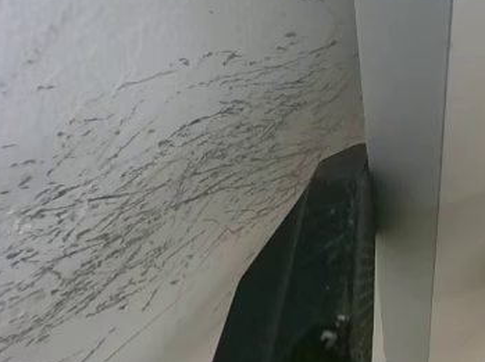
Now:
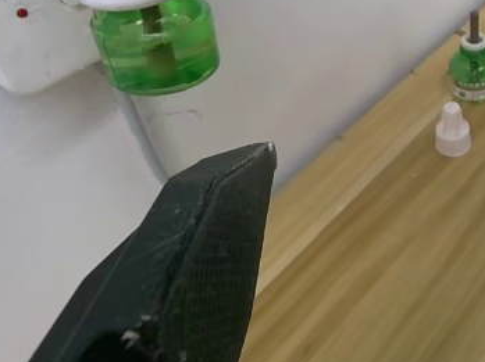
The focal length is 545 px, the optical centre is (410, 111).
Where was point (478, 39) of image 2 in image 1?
out of view
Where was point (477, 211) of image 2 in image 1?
out of view
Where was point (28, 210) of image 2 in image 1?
out of view
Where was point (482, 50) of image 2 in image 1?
out of view
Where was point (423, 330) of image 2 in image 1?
out of view
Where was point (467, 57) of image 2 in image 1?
out of view
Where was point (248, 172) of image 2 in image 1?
on the gripper
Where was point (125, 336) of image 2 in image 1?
on the gripper
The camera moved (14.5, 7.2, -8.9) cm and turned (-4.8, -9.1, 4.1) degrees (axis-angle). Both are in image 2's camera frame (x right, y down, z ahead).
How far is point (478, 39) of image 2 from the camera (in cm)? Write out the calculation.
In image 1: out of view, so can't triangulate
Depth by eye ≈ 46.5 cm
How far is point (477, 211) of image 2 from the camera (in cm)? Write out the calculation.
In image 1: out of view, so can't triangulate
Depth by eye ≈ 40.2 cm
